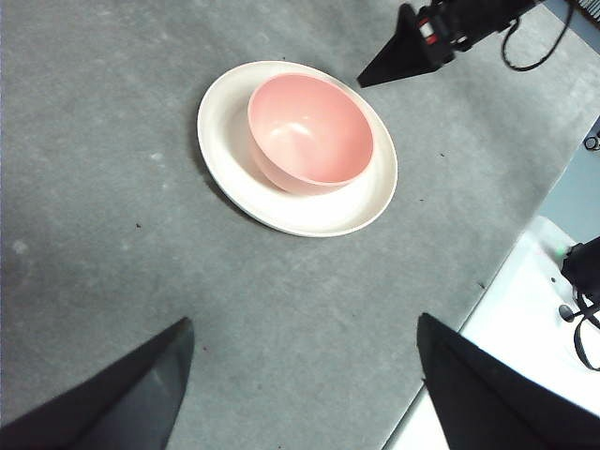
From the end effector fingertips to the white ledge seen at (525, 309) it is 0.39m.
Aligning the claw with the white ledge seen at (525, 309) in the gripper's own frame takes 0.22m right and 0.16m down.
